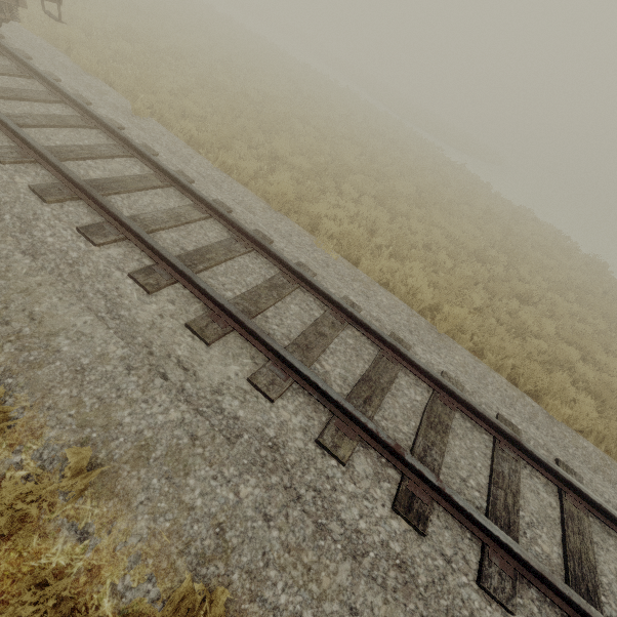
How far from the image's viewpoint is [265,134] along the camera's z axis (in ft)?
38.2

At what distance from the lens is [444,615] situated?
286 cm

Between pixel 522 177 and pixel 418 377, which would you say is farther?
pixel 522 177

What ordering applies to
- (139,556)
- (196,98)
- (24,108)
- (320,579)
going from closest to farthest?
(139,556), (320,579), (24,108), (196,98)

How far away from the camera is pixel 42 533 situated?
260cm

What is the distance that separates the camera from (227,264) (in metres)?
4.96

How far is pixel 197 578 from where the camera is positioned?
8.25ft

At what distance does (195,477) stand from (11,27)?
39.9ft

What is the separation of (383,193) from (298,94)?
10.8 m

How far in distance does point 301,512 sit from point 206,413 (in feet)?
4.36

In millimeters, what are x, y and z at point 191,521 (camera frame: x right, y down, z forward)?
(-967, 1756, 2720)

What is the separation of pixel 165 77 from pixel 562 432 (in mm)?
14751

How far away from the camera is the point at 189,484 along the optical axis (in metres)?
2.90

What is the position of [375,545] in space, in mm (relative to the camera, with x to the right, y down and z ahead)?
(627, 2205, 3032)

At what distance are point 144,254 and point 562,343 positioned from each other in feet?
33.9

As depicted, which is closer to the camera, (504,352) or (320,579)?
(320,579)

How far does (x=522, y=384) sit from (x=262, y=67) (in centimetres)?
2174

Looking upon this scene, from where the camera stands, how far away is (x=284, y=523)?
2.96 metres

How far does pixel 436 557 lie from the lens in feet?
10.2

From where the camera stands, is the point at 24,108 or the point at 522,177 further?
the point at 522,177

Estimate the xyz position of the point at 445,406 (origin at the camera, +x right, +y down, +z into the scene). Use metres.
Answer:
(1.92, 1.37, 4.57)

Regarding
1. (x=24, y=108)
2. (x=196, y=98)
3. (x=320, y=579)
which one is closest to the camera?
(x=320, y=579)
